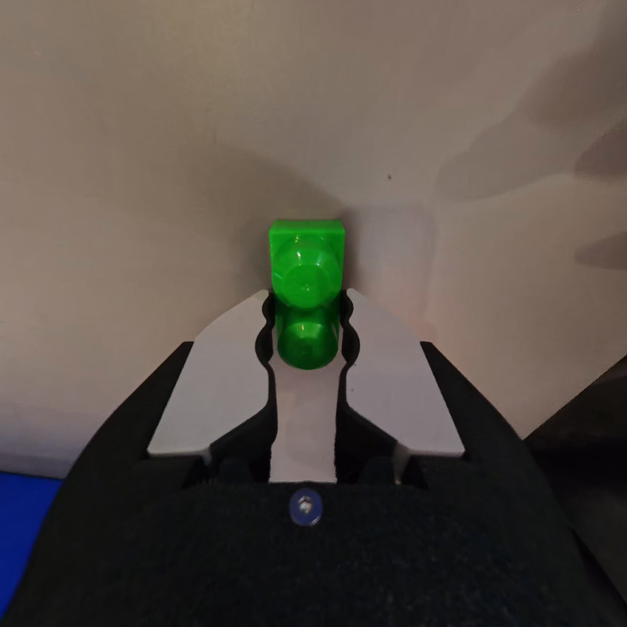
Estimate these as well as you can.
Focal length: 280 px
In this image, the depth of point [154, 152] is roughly 0.11 meters.
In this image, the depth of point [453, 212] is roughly 0.13 meters.
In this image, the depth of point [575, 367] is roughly 0.18 meters.
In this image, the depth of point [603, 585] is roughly 0.22 meters.
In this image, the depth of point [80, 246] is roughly 0.13 meters.
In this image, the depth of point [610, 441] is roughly 0.24 meters.
